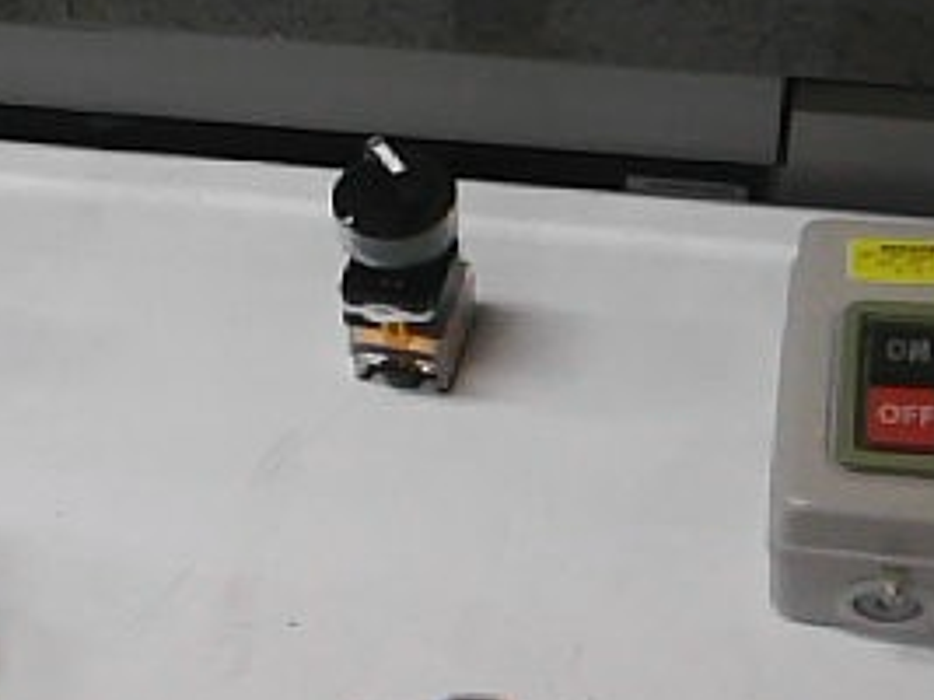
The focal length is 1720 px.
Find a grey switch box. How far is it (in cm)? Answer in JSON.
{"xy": [897, 467], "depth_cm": 40.4}
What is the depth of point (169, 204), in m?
0.568
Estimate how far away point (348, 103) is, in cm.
55.9
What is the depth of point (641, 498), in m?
0.470
